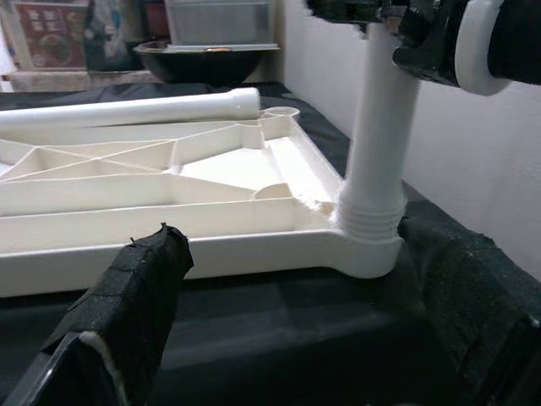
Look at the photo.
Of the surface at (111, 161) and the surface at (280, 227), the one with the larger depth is the surface at (111, 161).
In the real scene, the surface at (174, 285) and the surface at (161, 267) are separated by 0.9 cm, point to point.
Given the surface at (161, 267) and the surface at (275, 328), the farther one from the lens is the surface at (275, 328).
